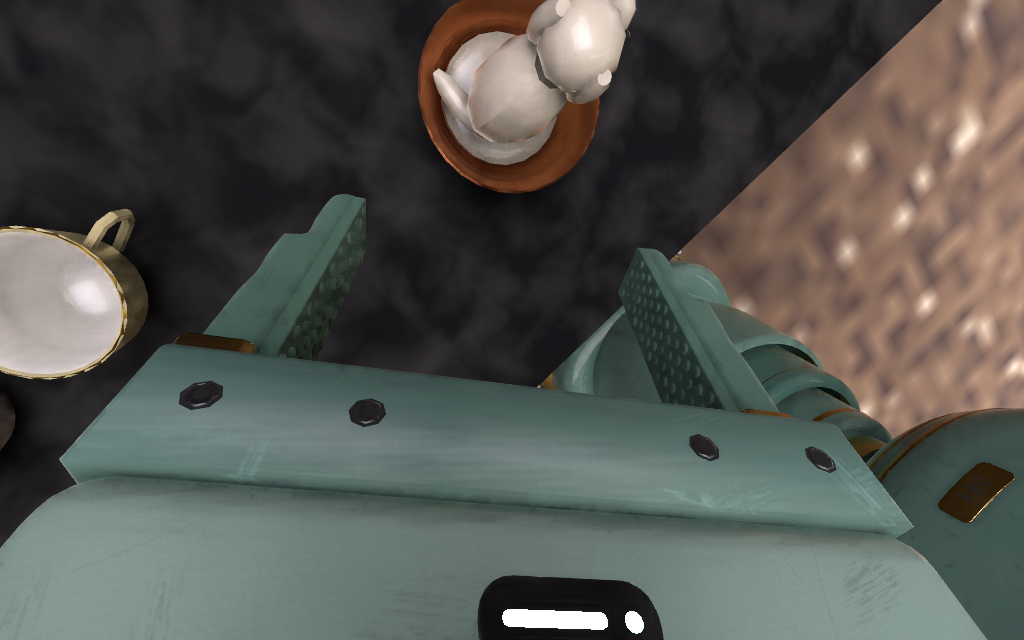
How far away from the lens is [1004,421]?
1.330 ft

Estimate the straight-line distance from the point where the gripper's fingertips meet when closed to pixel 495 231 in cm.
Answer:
19.5

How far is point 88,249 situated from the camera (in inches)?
9.17

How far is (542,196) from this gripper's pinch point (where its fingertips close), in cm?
20.7

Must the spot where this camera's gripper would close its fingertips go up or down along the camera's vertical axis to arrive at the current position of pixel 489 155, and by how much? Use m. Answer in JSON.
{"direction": "up", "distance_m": 0.091}

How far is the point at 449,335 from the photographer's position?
35.1 centimetres

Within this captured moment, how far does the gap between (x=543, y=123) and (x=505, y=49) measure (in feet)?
0.14

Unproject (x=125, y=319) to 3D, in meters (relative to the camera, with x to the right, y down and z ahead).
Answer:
(-0.218, 0.000, 0.243)

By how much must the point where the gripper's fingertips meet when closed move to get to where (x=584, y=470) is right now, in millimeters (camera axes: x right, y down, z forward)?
(13, 45, -92)

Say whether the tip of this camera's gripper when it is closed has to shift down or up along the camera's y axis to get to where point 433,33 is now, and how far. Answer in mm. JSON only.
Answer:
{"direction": "up", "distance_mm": 146}

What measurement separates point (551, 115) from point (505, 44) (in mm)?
45

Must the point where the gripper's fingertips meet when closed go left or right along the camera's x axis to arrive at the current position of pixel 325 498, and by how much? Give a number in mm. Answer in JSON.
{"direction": "left", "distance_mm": 18}

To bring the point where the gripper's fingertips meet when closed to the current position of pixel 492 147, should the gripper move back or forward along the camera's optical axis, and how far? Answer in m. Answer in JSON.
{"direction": "forward", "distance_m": 0.149}

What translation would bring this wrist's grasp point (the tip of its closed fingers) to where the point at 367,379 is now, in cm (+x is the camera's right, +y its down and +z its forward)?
(-1.8, 3.4, -8.7)

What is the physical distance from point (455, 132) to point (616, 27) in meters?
0.13

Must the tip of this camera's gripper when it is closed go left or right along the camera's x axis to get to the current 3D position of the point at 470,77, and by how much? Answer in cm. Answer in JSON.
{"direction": "left", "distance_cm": 2.4}

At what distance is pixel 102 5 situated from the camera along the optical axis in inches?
9.99

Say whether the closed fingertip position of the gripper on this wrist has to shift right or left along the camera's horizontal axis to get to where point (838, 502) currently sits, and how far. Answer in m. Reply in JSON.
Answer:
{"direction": "right", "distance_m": 0.051}

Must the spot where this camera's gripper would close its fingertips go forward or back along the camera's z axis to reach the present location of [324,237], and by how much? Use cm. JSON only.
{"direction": "back", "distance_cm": 3.8}

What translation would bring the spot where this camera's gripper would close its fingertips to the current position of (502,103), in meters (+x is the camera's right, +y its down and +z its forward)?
(-0.002, -0.091, 0.081)
